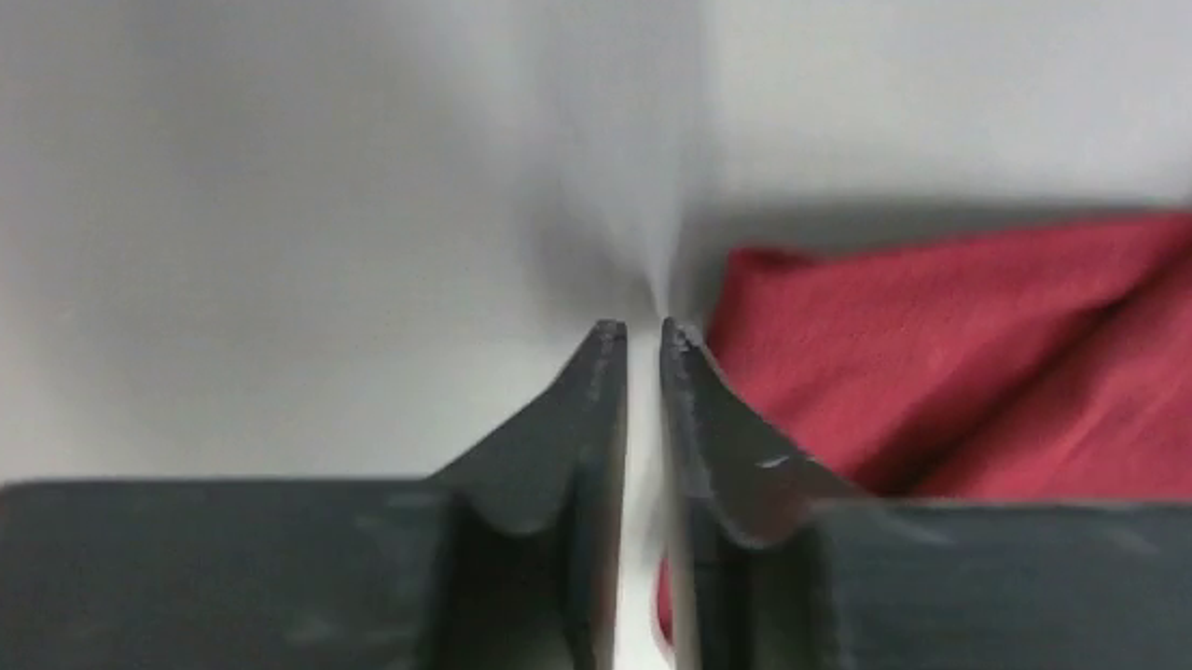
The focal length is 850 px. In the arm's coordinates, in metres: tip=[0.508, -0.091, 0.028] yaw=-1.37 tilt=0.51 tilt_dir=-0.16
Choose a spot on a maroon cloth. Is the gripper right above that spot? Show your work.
Maroon cloth: pixel (1111, 358)
Going straight down, the gripper lands at: (637, 328)
Offset right in the picture ≈ 0.092 m
Offset up in the picture ≈ -0.011 m
Picture right, in the arm's axes = (cos(yaw), sin(yaw)) = (cos(-1.37), sin(-1.37)) = (0.199, -0.980)
Picture up, in the arm's axes = (-sin(yaw), cos(yaw)) = (0.980, 0.199)
Move = offset right × picture right + offset up × picture up = 0.092 × (0.199, -0.980) + (-0.011) × (0.980, 0.199) = (0.008, -0.092) m
New position = tip + move = (0.508, -0.091) + (0.008, -0.092) = (0.516, -0.183) m
Distance to move = √(0.008² + (-0.092)²) = 0.092 m
Lined up (within 0.02 m)? 0.092 ≥ 0.02, so no
